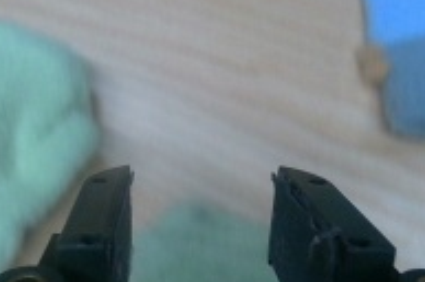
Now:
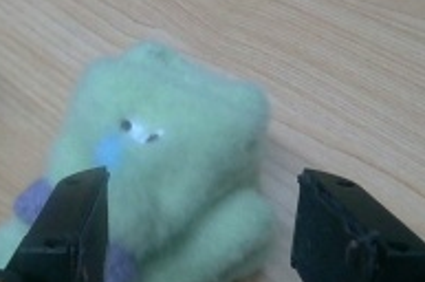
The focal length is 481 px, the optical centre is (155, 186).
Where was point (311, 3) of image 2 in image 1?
out of view
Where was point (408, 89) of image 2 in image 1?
out of view
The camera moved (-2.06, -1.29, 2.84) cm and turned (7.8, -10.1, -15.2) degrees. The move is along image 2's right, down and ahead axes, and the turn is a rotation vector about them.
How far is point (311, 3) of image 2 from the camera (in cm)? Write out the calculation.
Match in image 1: out of view, so can't triangulate
Depth by eye ≈ 24.0 cm
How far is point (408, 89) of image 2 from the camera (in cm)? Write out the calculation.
Match in image 1: out of view, so can't triangulate
Depth by eye ≈ 20.8 cm
